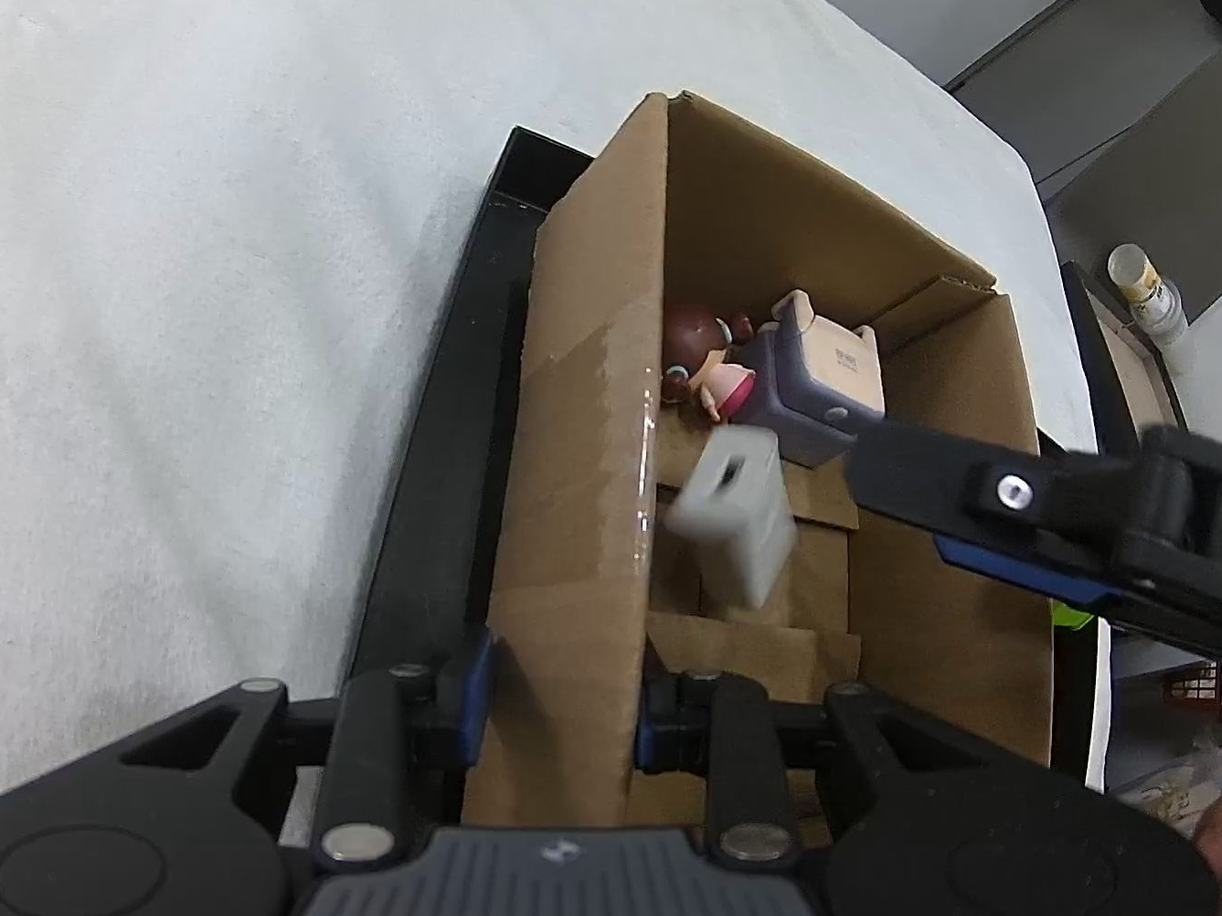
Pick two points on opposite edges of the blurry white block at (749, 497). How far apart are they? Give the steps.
True span ≈ 4.5 cm
Edge pixels: (702, 580), (778, 449)
Span in pixels = √((778 - 702)² + (580 - 449)²) = 151 px
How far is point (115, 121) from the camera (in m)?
0.186
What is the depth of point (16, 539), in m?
0.147
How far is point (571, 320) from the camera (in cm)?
15.7
